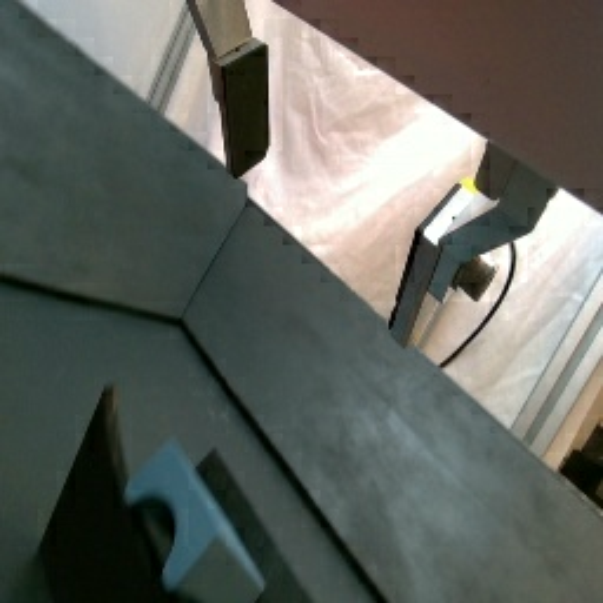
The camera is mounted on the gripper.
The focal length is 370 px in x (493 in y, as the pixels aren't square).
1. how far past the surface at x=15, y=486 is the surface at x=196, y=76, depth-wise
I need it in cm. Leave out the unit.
67.6
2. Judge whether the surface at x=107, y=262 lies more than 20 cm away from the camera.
Yes
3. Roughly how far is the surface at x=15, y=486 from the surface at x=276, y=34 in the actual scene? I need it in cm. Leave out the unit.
78.4
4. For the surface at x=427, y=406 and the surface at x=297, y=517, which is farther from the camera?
surface at x=427, y=406
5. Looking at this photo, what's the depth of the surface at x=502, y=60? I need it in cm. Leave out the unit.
6.7
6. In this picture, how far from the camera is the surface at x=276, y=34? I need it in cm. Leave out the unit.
78.5
